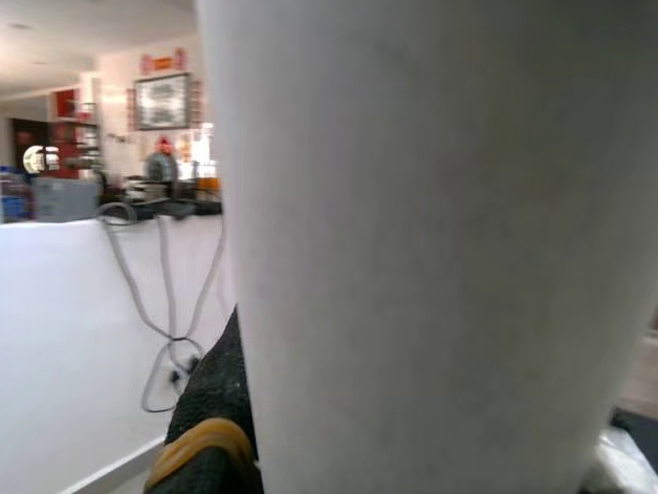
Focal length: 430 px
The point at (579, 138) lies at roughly 4.3 centimeters from the camera.
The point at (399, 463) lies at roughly 5.9 centimeters from the camera.
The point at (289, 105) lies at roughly 4.9 centimeters from the camera.
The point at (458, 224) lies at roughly 4.7 centimeters from the camera.
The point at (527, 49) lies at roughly 4.1 centimeters from the camera.
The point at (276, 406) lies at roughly 6.4 centimeters from the camera.
